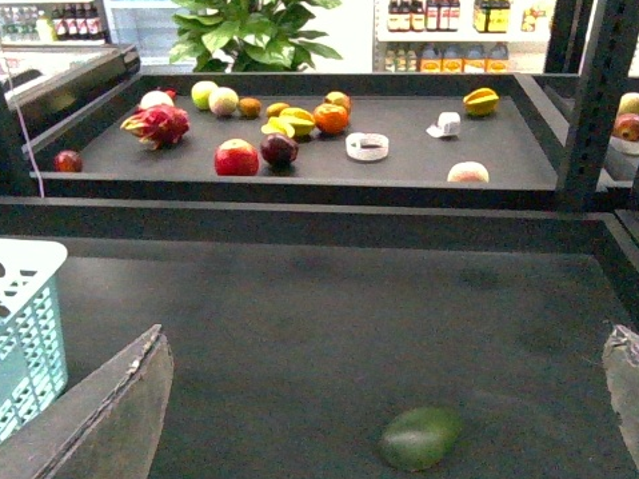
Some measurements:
1. Pixel (x=268, y=348) closer than pixel (x=327, y=280)? (yes/no)
yes
2. In three-dimensional space, how far apart are pixel (x=134, y=126) and pixel (x=410, y=359)?
around 906 mm
3. Depth estimate for pixel (x=410, y=359), please.
around 685 mm
4. Given pixel (x=626, y=326) and pixel (x=31, y=156), return the one closer to the camera.
pixel (x=626, y=326)
